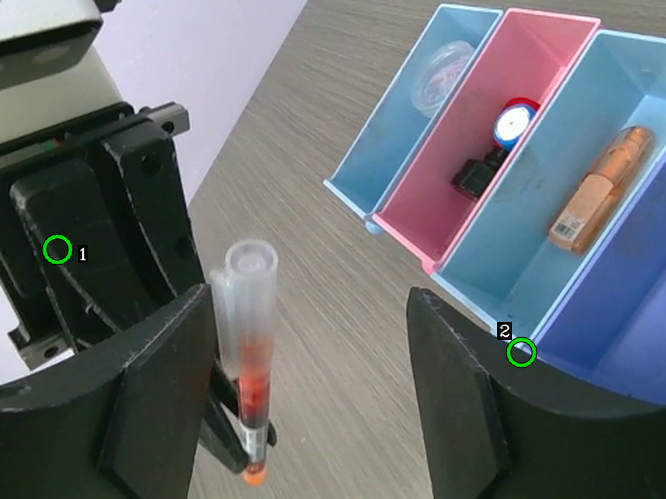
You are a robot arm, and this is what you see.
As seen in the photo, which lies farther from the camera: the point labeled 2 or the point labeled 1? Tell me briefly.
It would be the point labeled 1.
